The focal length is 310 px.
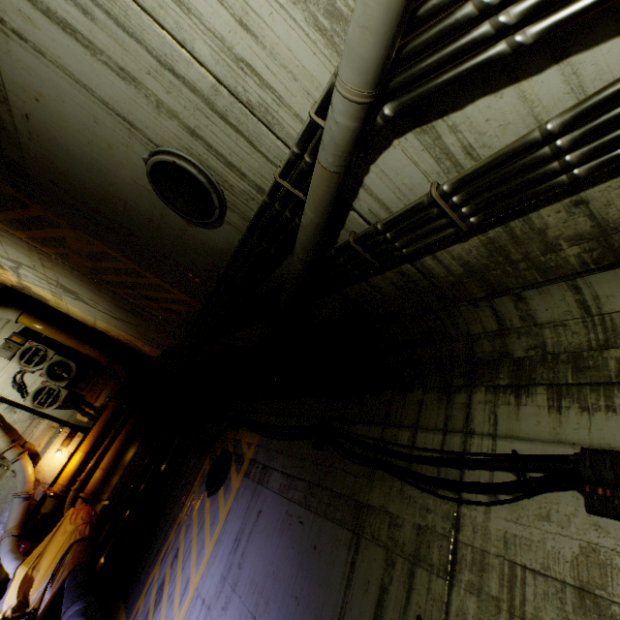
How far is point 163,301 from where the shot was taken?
6.23 metres

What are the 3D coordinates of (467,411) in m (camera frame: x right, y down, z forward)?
(1.49, 0.96, 2.94)

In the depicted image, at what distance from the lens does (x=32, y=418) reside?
972cm

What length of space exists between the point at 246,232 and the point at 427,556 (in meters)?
3.28

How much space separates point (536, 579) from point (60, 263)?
853cm

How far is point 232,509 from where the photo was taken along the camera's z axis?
511cm

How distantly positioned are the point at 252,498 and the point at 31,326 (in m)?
9.89

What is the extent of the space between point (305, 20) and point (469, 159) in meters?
1.24

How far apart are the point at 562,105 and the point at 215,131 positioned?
2259 millimetres

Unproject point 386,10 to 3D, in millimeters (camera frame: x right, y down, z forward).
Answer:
(327, -1287, 1331)

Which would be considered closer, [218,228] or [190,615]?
[218,228]

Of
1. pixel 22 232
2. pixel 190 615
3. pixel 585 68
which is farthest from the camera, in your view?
pixel 22 232

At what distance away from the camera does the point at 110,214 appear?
4109mm

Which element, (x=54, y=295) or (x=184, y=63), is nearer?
(x=184, y=63)

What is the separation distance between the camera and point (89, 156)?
327 cm

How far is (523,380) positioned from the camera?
8.88ft

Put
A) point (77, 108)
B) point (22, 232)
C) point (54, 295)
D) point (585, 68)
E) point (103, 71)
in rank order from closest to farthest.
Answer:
point (585, 68), point (103, 71), point (77, 108), point (22, 232), point (54, 295)

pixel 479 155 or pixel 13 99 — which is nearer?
pixel 479 155

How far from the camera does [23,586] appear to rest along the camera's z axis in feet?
23.7

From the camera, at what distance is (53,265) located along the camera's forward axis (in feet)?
22.3

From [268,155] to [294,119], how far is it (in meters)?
0.39

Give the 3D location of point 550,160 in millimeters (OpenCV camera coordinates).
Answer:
(1370, -852, 1764)

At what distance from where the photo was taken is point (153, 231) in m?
4.08
